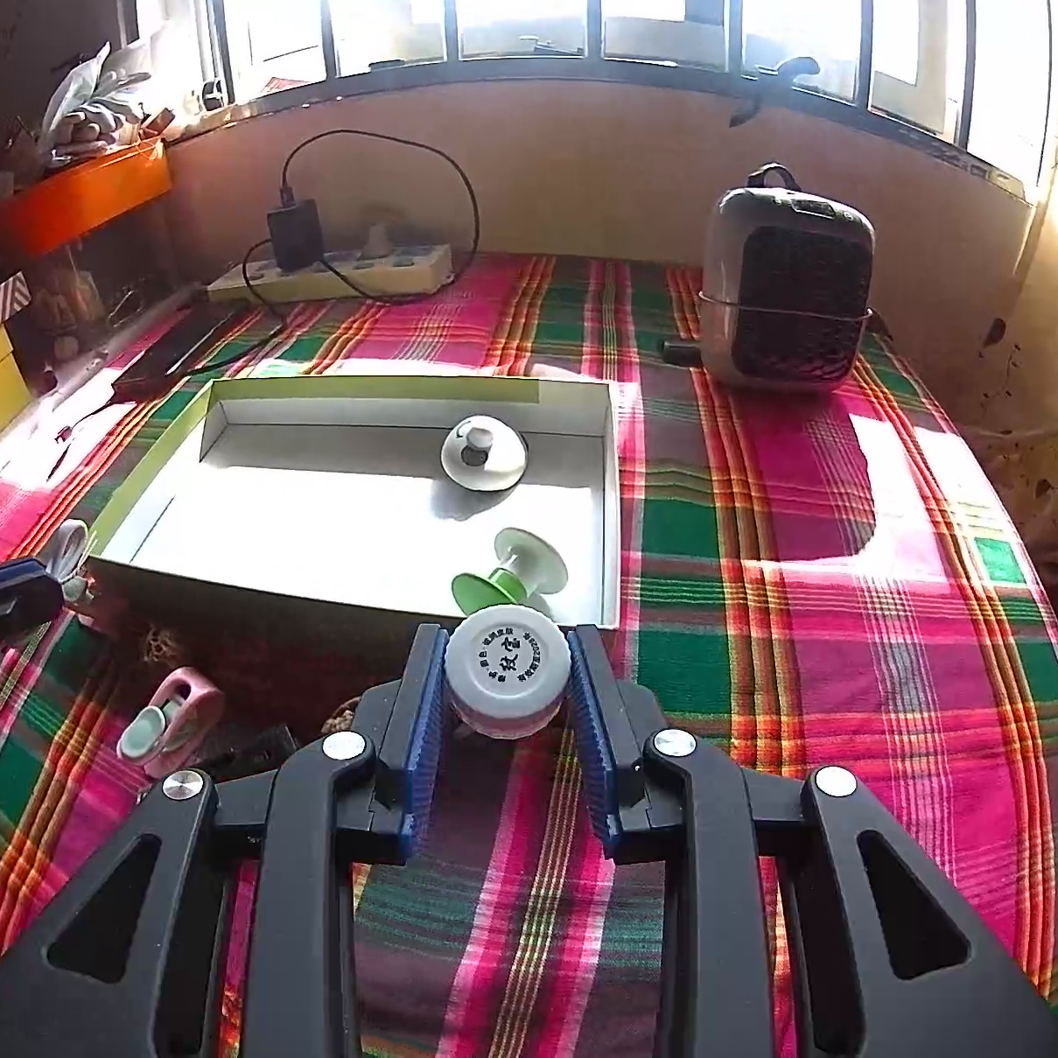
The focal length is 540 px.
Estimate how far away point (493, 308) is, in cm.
42.6
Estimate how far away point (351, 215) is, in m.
0.526
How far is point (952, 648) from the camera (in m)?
0.178
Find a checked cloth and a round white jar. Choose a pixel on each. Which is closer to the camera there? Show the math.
Checked cloth: at (812, 621), depth ≈ 19.9 cm
Round white jar: at (506, 674), depth ≈ 10.7 cm
Compare the depths: 10.7 < 19.9
Answer: round white jar
